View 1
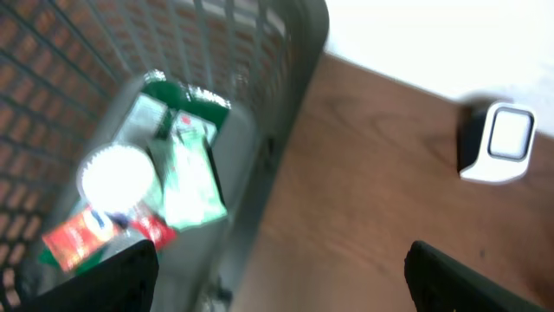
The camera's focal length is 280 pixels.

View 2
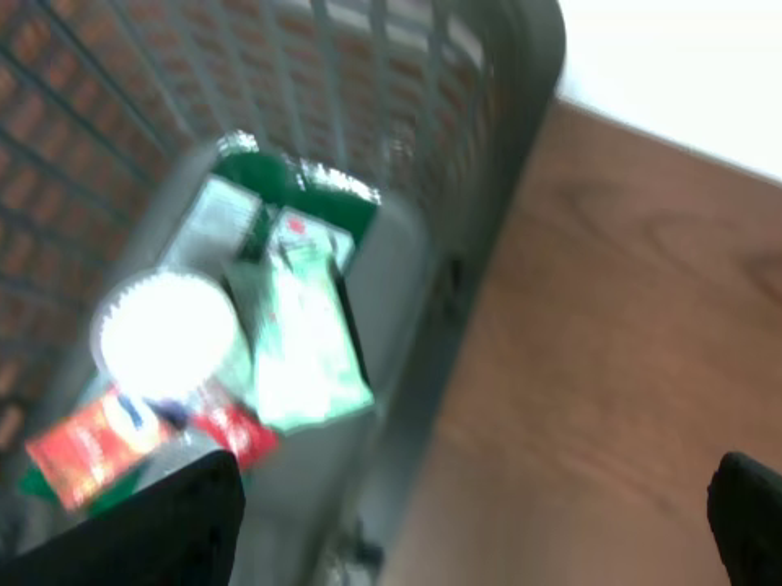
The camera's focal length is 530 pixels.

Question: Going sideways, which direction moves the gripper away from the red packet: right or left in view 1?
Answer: right

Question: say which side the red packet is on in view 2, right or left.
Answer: left

